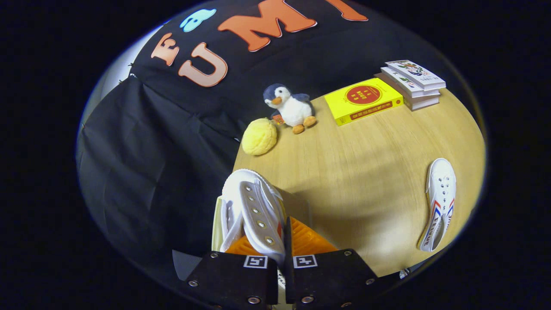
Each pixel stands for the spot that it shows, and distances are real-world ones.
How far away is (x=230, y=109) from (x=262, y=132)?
536mm

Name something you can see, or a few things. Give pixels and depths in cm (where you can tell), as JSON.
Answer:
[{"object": "held shoe", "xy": [254, 211]}, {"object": "orange storage box", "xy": [308, 241], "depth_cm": 9.1}, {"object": "wooden table", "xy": [366, 172], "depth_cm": 30.9}]

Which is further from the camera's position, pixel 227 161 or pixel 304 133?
pixel 227 161

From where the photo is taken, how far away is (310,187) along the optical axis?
0.392 m

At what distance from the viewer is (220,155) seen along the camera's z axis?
1.054 metres

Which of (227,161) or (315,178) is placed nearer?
(315,178)

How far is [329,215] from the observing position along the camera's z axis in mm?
310

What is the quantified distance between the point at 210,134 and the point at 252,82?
0.572 metres

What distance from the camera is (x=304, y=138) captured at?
1.679ft

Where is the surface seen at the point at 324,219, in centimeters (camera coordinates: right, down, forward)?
(11.1, 16.7, 31.1)

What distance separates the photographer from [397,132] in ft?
0.959

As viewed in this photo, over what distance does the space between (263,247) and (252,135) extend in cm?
51.1

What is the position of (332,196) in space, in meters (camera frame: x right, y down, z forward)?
(0.135, 0.105, 0.333)

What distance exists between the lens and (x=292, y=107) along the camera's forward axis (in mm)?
483

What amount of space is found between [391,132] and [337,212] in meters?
0.296

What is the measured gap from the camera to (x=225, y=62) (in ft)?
1.735

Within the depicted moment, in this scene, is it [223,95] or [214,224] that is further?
[223,95]

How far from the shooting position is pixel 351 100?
1.354 feet
